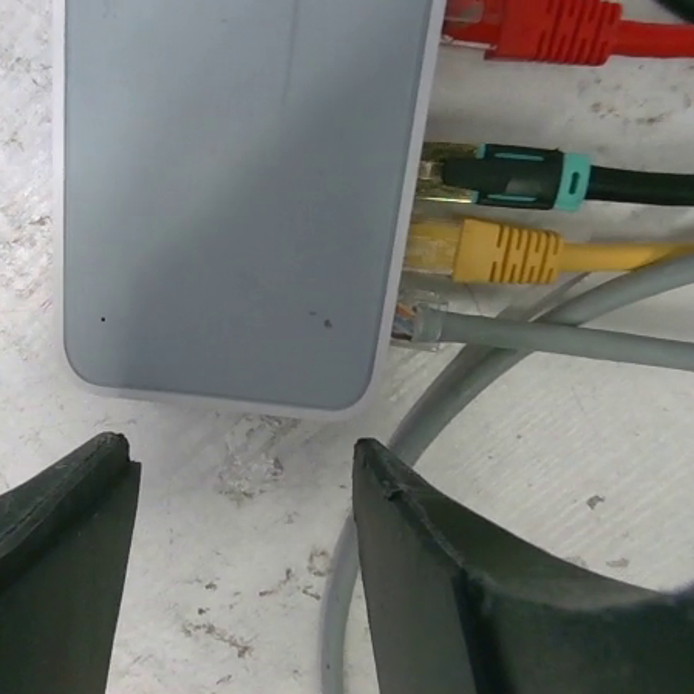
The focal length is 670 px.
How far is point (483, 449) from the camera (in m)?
0.174
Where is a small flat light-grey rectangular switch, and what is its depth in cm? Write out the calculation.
Pixel: (244, 195)
Edges: (59, 198), (412, 206)
Size in pixels = sqrt((412 - 59)^2 + (206 - 198)^2) = 353 px
True size ≈ 6.8 cm
Distance from the camera = focal length * true size / size in pixels = 670 * 6.8 / 353 = 12.9 cm
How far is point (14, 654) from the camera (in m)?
0.080
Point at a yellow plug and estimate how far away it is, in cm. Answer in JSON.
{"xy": [490, 254], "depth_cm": 13.7}
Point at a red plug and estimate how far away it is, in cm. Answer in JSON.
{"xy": [540, 22], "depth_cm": 12.3}
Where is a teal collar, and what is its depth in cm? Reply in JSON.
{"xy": [575, 181], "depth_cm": 13.2}
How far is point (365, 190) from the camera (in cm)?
12.7
